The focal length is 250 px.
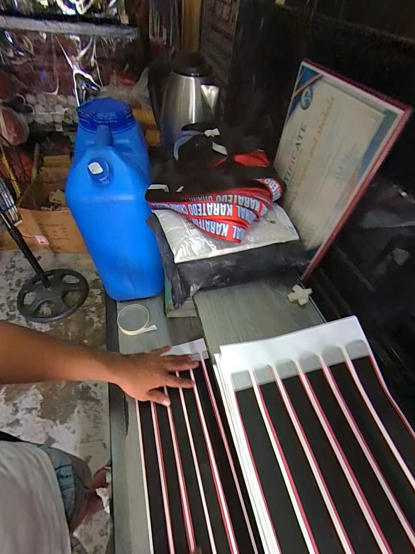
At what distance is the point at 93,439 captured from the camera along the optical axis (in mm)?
1195

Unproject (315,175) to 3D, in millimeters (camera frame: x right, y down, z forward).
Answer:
(174, -164, 406)

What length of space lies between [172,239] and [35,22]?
2337 mm

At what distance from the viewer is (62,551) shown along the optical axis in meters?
0.37

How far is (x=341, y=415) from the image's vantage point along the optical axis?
0.32 m

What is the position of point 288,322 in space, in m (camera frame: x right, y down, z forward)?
(0.136, 0.076, 0.422)

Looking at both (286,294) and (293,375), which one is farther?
(286,294)

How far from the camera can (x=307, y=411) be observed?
32.3 cm

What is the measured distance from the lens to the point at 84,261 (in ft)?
6.40

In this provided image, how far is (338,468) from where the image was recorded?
0.29m

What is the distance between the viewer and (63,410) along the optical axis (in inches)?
49.93

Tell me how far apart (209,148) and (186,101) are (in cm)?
14.1

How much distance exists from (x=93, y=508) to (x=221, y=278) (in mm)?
1152

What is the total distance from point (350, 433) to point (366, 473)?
40mm

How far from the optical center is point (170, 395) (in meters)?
0.57

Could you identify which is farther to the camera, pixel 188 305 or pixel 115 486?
pixel 188 305

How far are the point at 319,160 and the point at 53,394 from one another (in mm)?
1549

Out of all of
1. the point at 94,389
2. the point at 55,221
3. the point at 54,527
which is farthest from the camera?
the point at 55,221

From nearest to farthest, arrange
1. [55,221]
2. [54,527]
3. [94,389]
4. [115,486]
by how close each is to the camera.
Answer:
[54,527] → [115,486] → [94,389] → [55,221]

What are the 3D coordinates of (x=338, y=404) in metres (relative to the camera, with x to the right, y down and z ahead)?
(0.171, 0.165, 0.327)

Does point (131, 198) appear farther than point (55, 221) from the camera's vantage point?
No

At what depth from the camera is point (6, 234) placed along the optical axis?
6.735 feet

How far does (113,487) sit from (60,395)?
989 millimetres
